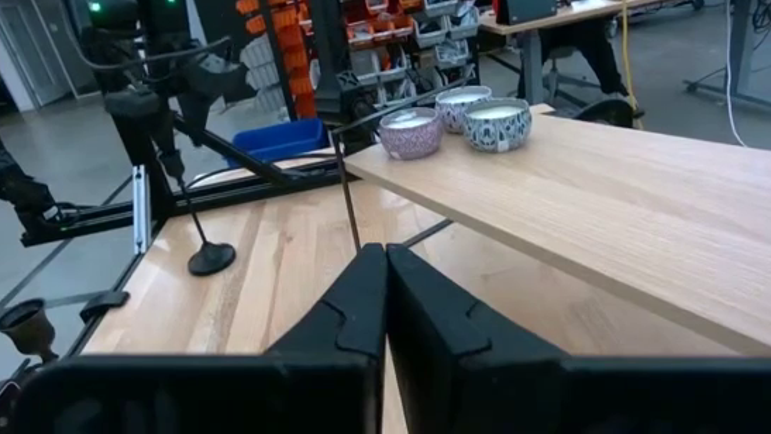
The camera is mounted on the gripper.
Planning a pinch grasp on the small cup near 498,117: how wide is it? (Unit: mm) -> 58 mm
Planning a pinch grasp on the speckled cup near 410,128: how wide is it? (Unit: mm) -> 62 mm
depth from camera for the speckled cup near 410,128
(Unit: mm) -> 437 mm
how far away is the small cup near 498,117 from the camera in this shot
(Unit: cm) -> 40.9 cm
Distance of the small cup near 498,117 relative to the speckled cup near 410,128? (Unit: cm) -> 8.0 cm
